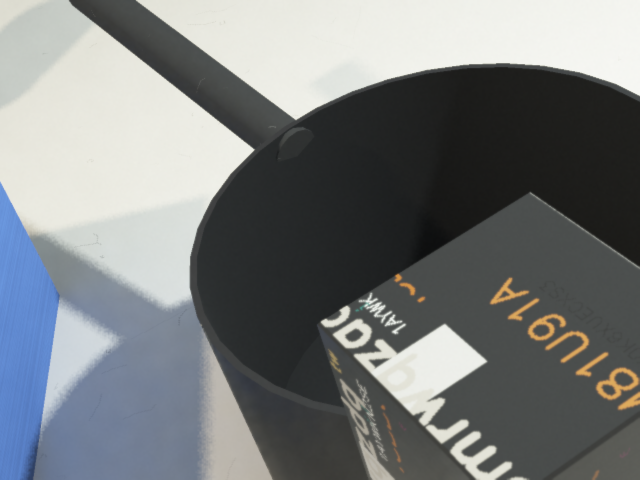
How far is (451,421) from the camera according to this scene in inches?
10.15

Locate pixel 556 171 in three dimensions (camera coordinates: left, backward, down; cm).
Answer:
(-10.8, -54.8, -3.1)

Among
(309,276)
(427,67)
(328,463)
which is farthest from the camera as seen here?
(427,67)

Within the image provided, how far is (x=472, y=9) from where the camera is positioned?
2.560ft

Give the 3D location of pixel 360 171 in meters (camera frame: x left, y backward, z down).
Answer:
(-0.019, -0.557, -0.032)

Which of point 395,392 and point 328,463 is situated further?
point 328,463

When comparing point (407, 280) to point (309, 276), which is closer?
point (407, 280)

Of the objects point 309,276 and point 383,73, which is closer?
point 309,276

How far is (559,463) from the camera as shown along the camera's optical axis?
244 mm

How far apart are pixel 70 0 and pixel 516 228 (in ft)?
1.270

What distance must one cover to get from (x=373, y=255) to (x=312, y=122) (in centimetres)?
8.7

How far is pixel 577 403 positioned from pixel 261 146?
0.288 m

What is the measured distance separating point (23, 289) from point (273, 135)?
168 mm

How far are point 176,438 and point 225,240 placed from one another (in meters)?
0.112

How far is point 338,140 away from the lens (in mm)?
543

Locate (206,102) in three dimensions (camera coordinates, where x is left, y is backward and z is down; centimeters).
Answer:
(5.2, -55.5, -6.3)

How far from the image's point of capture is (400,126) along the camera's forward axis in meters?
0.549

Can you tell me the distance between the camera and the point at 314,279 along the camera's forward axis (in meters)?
0.571

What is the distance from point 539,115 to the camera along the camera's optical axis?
532mm

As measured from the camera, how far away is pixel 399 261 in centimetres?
59.6

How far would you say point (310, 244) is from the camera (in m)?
0.560

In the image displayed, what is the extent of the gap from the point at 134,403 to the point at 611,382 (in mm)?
367

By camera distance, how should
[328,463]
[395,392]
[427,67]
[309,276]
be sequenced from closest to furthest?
[395,392] → [328,463] → [309,276] → [427,67]
